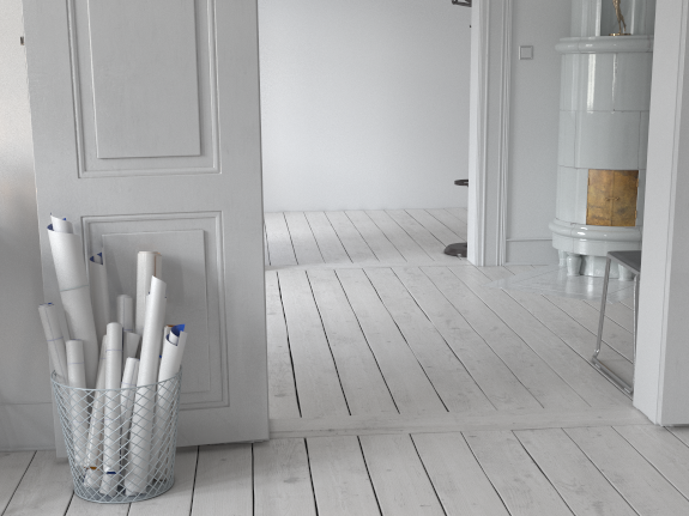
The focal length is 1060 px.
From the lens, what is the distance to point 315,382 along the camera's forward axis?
413cm

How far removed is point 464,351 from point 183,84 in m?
1.93

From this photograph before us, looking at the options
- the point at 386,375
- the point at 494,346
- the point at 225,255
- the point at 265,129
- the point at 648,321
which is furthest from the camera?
the point at 265,129

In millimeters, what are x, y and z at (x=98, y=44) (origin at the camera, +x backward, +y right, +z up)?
(-3089, -705, 610)

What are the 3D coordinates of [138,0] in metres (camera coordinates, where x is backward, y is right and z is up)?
(-3.10, -0.59, 0.74)

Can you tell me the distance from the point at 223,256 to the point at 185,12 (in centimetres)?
73

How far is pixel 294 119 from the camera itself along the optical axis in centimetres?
907

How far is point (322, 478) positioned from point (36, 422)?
0.97 m

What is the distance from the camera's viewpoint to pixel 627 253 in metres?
4.27

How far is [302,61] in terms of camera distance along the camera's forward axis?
899 centimetres

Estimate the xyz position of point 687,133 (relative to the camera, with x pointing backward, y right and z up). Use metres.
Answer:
(-3.36, 1.07, 0.39)

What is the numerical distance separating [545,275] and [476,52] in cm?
140

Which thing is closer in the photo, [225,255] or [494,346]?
[225,255]

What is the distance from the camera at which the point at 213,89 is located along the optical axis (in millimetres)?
3192

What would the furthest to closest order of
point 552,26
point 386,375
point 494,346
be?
1. point 552,26
2. point 494,346
3. point 386,375

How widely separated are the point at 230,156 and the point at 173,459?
923 mm

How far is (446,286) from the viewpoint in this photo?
19.5 feet

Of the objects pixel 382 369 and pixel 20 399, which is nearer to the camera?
pixel 20 399

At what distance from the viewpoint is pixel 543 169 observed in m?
6.50

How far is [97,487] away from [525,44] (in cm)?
425

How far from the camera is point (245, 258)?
3.30 m

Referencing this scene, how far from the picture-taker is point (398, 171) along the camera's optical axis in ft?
30.3

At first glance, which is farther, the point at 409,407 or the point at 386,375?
the point at 386,375
